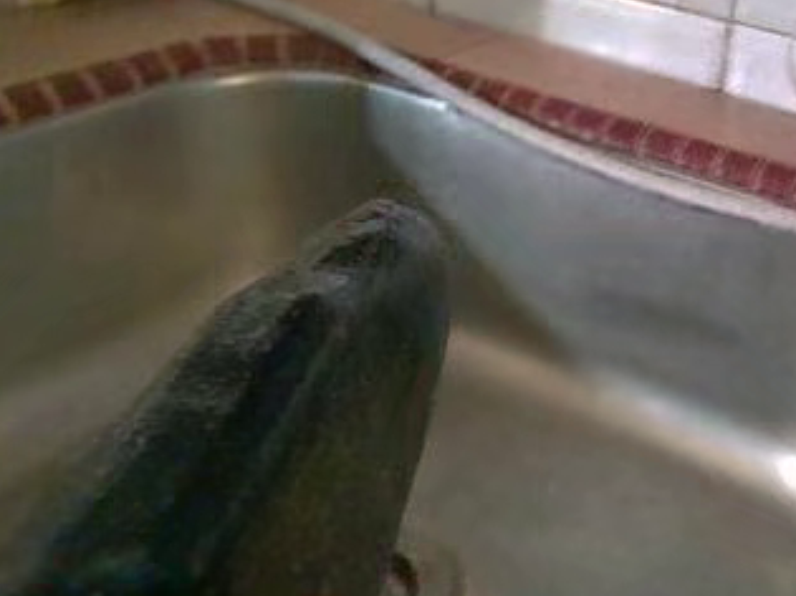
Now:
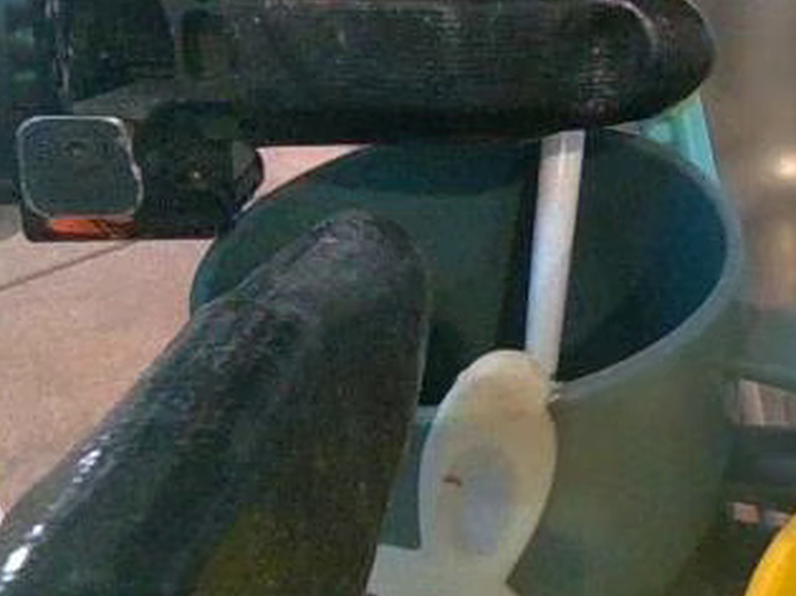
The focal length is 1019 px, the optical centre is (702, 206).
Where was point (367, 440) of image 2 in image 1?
on the gripper
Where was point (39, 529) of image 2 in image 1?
on the gripper
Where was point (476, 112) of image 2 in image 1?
out of view
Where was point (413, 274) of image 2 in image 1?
on the gripper
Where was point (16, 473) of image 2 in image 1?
out of view
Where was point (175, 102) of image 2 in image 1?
out of view
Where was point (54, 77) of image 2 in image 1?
out of view
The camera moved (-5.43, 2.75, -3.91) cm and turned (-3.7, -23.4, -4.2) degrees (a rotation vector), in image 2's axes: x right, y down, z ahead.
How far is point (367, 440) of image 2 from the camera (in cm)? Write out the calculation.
In image 1: it moves with the camera, so can't triangulate
Depth ≈ 8.2 cm
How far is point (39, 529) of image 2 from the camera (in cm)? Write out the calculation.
In image 1: it moves with the camera, so can't triangulate
Depth ≈ 5.5 cm
